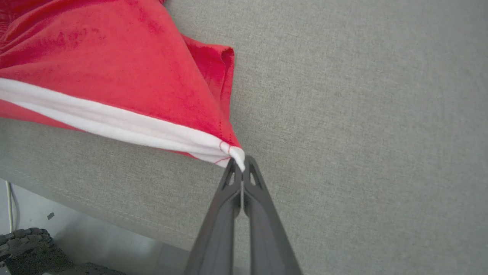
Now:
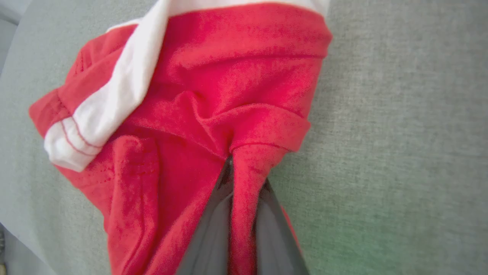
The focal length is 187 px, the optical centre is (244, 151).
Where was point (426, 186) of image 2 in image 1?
[275, 43]
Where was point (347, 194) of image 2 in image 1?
[243, 43]
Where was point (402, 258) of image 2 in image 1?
[261, 70]
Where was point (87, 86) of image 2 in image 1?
out of view
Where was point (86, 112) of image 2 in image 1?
out of view
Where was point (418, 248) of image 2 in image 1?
[268, 66]
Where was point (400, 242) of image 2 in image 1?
[262, 64]
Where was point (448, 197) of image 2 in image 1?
[282, 48]
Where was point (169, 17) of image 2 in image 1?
out of view
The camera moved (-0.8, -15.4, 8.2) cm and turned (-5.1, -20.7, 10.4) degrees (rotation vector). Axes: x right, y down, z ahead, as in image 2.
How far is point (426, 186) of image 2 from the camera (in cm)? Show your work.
Same point in image 1: (275, 43)
Lens distortion: too large to triangulate
Estimated depth ≈ 8.2 cm
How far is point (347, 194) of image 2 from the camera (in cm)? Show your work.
Same point in image 1: (243, 43)
Lens distortion: small
With the camera's turn undone = (243, 43) rotated by (5.1, 20.7, -10.4) degrees = (291, 9)
Parallax in y = 9 - 194 = -185 px
Pixels from centre = 9 - 151 = -142 px
Depth = (focal length * move down - pixels from centre * move ahead) / parallax = (187 * (-15.4) - (-142) * 8.2) / (-185) = (-2879.8 - (-1164.4)) / (-185) = -1715.4 / (-185) = 9.3 cm
